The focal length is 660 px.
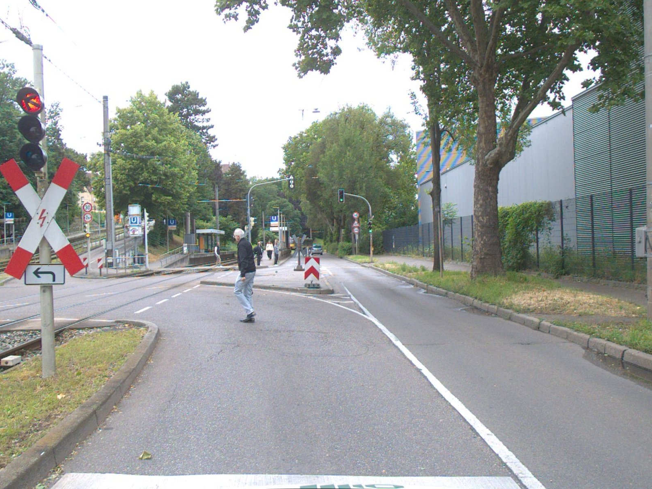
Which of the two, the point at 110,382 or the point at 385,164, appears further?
the point at 385,164

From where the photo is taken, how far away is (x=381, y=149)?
7269 cm

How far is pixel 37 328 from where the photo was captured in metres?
12.7

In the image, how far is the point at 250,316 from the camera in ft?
42.8

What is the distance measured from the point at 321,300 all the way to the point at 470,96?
32.6 feet

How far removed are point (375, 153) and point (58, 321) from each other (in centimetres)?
5750

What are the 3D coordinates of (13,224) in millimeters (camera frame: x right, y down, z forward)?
(-31248, -1923, 65369)

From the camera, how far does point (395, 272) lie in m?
34.0

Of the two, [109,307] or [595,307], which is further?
[109,307]

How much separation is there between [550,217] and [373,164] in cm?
4316

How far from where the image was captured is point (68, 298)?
21731mm

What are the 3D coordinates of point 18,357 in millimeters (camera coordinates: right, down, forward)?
(-4352, 1531, 9284)

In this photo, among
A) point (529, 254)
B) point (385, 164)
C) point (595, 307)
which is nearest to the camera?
point (595, 307)

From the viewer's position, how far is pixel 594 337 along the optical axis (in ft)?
34.5

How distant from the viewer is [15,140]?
75.1 meters

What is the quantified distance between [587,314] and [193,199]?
59.8 meters

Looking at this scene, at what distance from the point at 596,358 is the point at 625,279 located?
35.5 ft

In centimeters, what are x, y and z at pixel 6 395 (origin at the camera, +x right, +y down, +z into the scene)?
(-311, 139, 636)

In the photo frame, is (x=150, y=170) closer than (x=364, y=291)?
No

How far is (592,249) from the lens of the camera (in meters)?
21.1

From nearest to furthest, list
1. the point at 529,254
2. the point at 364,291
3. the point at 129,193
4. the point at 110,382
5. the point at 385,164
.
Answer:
the point at 110,382 → the point at 364,291 → the point at 529,254 → the point at 129,193 → the point at 385,164

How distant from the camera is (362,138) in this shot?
6869 centimetres

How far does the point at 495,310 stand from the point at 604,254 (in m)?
9.36
